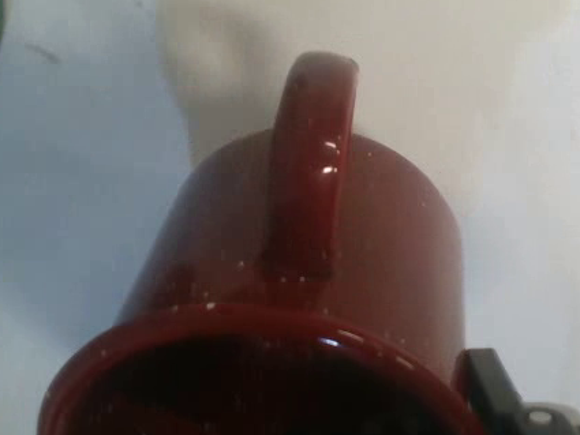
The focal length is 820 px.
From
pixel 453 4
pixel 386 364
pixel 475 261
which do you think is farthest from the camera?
pixel 475 261

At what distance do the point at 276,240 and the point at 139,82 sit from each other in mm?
125

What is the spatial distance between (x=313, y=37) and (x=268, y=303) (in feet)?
0.422

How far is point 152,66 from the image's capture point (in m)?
0.248

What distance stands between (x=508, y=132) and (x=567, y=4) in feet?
0.127

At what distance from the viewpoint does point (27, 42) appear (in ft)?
0.813

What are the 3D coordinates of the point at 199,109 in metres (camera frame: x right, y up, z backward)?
(-0.027, 0.032, -0.252)

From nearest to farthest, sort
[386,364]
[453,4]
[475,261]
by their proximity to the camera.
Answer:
1. [386,364]
2. [453,4]
3. [475,261]

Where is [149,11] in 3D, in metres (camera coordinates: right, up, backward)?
(-0.040, 0.059, -0.242)

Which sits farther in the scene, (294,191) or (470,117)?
(470,117)

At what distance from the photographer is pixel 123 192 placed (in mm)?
263

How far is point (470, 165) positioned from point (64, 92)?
0.124 meters

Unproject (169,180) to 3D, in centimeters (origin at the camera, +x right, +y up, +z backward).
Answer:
(-3.8, 1.2, -26.1)

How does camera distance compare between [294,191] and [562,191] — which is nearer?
[294,191]

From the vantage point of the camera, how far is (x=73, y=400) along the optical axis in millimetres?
145

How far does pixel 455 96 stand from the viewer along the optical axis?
0.805ft

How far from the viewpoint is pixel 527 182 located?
254 millimetres

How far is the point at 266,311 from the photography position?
0.129 meters

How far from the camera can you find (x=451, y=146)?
0.251m

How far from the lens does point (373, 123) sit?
0.250m

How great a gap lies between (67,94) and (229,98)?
1.92 inches

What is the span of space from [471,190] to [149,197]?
0.101 meters

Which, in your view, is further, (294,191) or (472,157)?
(472,157)
